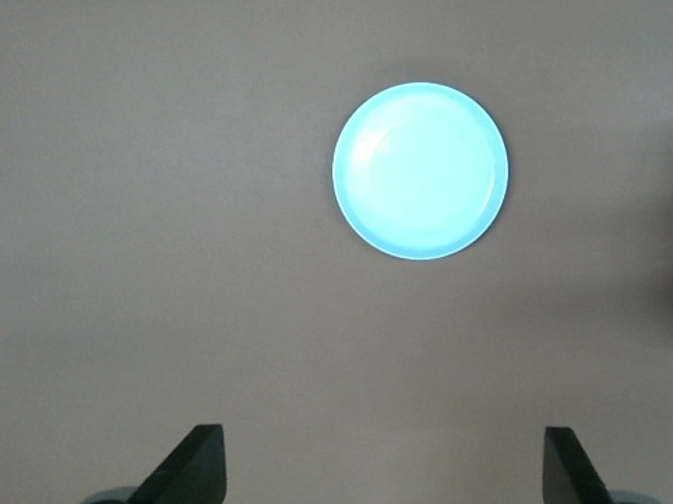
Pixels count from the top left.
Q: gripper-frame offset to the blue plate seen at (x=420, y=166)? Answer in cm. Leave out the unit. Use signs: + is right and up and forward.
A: [1.3, 11.8, 42.8]
